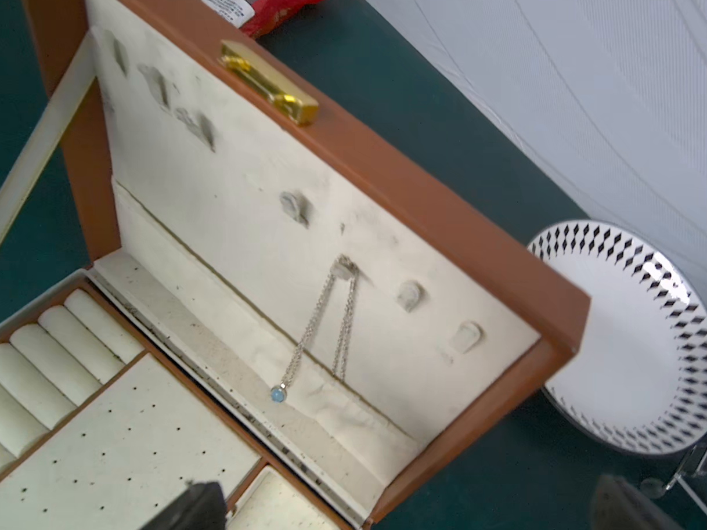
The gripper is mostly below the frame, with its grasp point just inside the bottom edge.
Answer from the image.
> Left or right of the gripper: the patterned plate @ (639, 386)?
right
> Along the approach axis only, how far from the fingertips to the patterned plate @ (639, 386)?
0.233 metres
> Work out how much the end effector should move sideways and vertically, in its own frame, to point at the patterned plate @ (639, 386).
0.223 metres right, then 0.162 metres down
